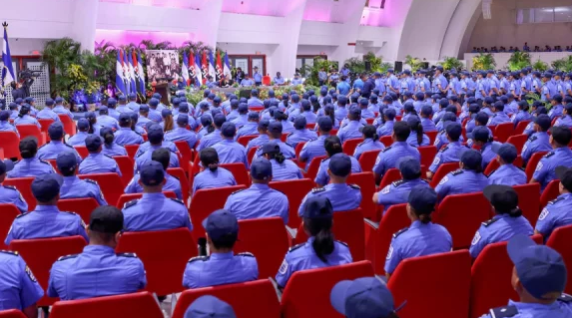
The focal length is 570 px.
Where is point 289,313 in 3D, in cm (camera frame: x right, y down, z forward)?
(2, 82, 301)

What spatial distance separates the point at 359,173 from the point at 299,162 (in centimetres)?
203

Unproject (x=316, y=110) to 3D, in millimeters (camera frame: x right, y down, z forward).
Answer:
(675, -1062, 12584)

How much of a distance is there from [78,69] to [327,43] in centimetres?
1555

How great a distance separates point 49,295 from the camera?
3149 millimetres

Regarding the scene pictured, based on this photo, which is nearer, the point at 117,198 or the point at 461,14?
the point at 117,198

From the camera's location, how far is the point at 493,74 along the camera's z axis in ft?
63.9

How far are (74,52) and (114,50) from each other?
58.5 inches

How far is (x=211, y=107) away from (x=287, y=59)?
47.4 ft

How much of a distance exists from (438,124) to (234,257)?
7428mm

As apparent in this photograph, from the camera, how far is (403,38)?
129 feet

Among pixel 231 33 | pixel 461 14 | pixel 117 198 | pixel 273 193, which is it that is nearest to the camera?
pixel 273 193

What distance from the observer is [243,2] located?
25.8m

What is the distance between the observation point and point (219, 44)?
2525 centimetres

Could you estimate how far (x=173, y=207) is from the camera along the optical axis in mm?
4297

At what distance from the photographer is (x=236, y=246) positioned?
413cm

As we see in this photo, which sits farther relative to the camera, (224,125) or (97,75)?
(97,75)

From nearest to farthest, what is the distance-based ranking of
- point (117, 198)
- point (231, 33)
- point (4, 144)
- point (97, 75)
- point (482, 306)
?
point (482, 306), point (117, 198), point (4, 144), point (97, 75), point (231, 33)

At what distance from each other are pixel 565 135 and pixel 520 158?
164 centimetres

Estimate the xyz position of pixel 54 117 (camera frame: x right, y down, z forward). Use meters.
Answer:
(-4.79, -0.86, 11.98)

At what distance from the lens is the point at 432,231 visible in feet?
11.9

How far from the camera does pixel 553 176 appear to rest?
232 inches

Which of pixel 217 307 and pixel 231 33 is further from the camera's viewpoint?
pixel 231 33
